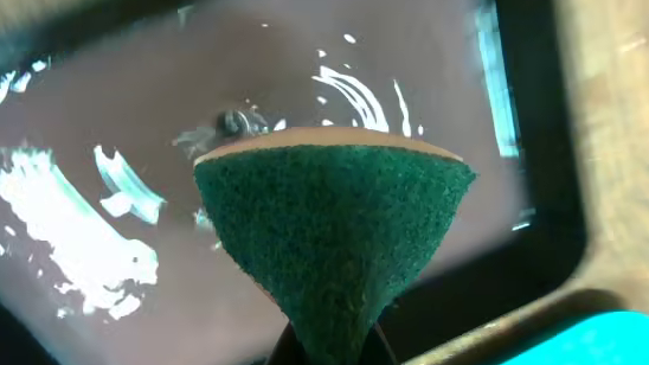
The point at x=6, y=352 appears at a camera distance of 6.8 inches.
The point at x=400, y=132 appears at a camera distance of 7.2 inches.
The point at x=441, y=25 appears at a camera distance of 6.7 inches.
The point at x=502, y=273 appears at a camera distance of 7.9 inches.
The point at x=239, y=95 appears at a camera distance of 6.5 inches.
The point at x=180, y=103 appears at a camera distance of 6.4 inches.
